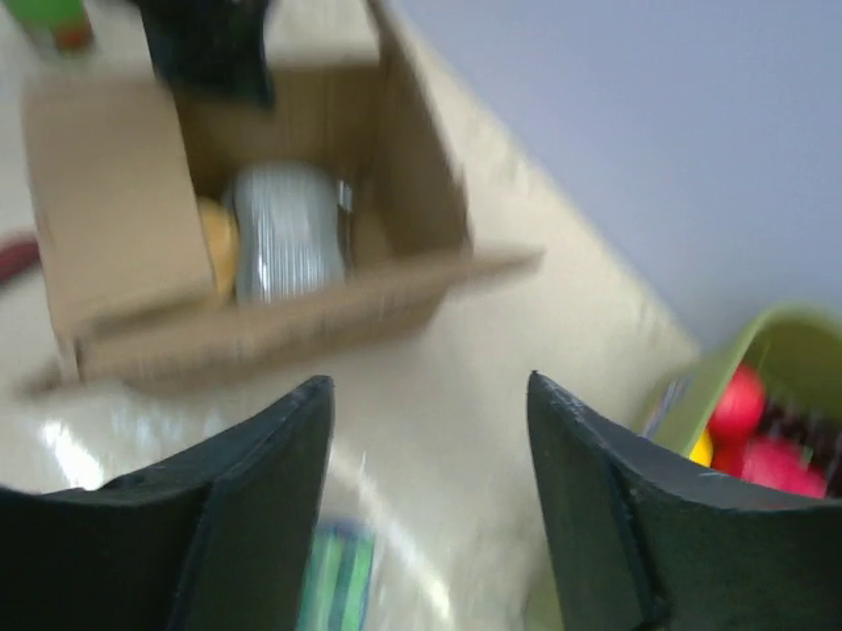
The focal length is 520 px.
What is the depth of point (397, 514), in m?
0.47
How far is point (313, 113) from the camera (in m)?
0.43
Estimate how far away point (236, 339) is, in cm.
29.8
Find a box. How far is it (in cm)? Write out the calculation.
Position in the image: (124, 151)
Edges: (42, 259), (446, 151)
Apparent size = sqrt((446 - 42)^2 + (259 - 151)^2) = 418 px
Physical size ≈ 26.6 cm
Depth = focal length * physical size / apparent size = 520 * 26.6 / 418 = 33.1 cm
